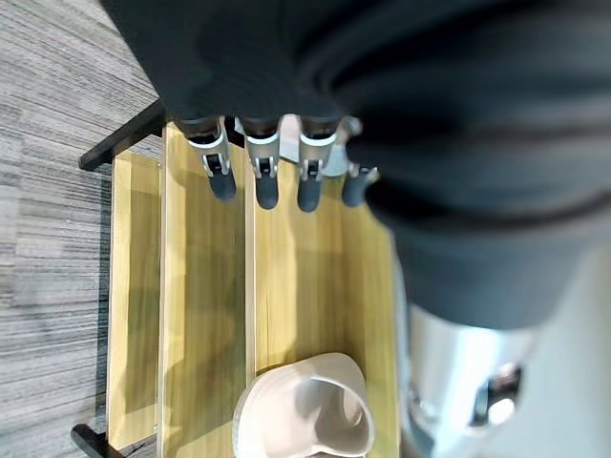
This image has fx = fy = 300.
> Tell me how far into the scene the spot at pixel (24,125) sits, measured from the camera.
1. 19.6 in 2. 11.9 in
1. 19.6 in
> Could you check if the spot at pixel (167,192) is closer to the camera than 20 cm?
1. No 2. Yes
1. No
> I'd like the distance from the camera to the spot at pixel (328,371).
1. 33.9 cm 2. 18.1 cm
1. 33.9 cm
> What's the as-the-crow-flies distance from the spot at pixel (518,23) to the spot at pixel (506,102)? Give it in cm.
1.0 cm.
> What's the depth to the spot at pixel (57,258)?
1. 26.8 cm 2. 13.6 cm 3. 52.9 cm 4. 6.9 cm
3. 52.9 cm
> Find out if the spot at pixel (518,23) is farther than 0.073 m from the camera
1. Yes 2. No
2. No
